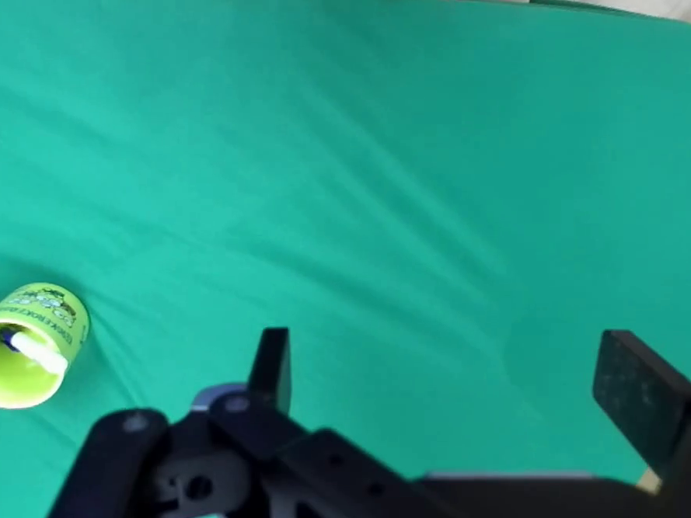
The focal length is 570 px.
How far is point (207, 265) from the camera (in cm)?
58.9
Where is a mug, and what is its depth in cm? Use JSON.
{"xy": [42, 313], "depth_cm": 50.9}
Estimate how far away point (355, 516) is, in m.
0.079
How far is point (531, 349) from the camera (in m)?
0.682
